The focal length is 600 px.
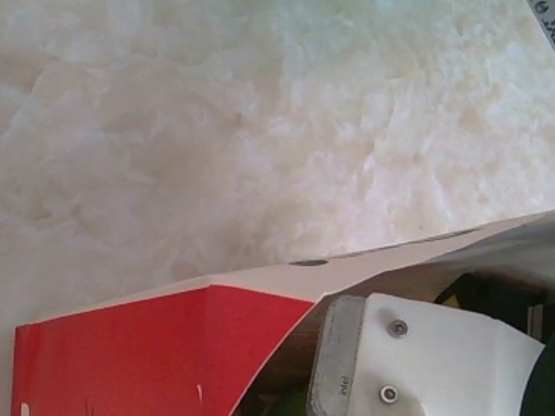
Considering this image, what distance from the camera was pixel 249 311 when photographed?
9.4 cm

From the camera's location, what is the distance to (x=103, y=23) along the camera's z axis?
0.39m

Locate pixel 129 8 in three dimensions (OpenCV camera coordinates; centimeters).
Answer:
(-9.8, -13.1, 39.8)

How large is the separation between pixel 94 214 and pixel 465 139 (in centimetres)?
34.4

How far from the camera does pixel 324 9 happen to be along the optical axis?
19.52 inches

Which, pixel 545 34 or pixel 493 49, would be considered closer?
pixel 493 49

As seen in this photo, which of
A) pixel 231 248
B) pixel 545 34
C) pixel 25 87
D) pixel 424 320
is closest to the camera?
pixel 424 320

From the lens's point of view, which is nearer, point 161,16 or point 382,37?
point 161,16

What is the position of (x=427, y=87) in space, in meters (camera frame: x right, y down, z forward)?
(0.126, -0.101, 0.542)

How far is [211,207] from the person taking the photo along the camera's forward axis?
15.65 inches

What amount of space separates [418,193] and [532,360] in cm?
32.8

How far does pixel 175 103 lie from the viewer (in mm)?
401

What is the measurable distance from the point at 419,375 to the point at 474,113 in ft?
1.42

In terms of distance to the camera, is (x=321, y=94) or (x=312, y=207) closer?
(x=312, y=207)

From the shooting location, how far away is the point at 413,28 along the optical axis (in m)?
0.55

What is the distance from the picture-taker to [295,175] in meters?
0.44

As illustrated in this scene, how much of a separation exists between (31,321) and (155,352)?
23.7 centimetres

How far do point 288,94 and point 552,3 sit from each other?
0.42 metres

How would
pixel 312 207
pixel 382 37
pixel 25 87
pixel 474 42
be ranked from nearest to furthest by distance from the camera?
1. pixel 25 87
2. pixel 312 207
3. pixel 382 37
4. pixel 474 42

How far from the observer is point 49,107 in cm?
35.2

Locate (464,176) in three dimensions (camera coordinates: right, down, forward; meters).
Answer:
(0.158, -0.026, 0.542)

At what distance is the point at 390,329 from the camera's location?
18.5 centimetres

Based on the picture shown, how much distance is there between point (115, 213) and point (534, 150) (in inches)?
16.60
